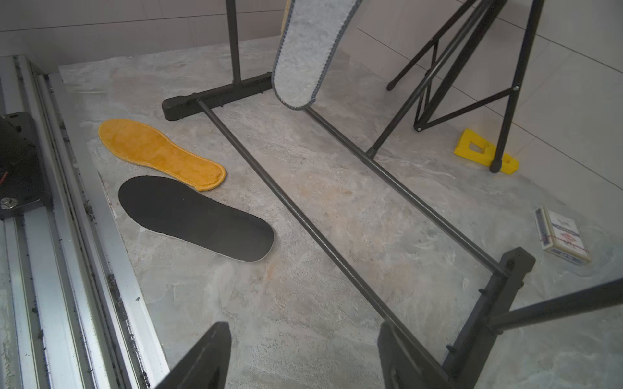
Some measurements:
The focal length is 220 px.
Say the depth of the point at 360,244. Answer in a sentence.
It's 0.333 m away.
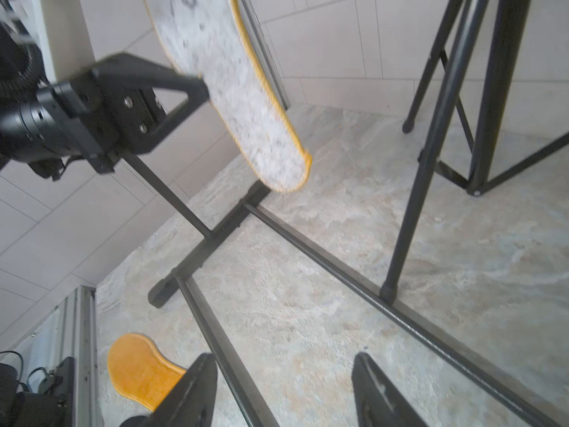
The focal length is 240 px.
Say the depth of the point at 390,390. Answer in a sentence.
It's 0.068 m away.
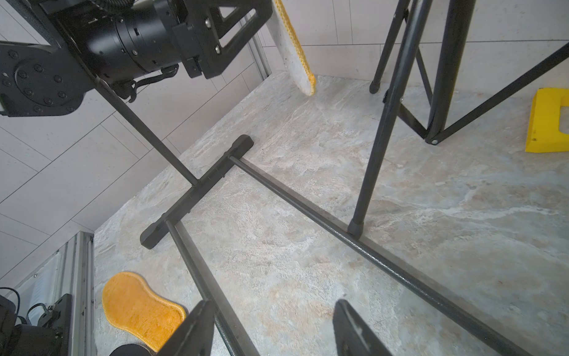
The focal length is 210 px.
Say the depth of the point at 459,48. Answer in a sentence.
It's 0.224 m away.
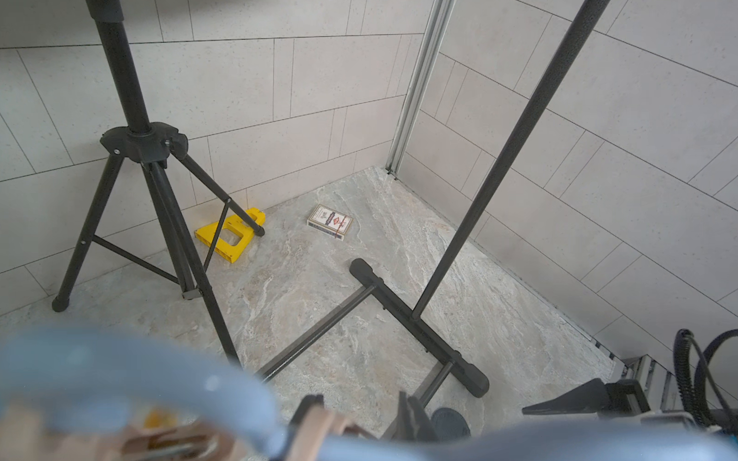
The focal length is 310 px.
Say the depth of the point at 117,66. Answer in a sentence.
It's 0.273 m away.
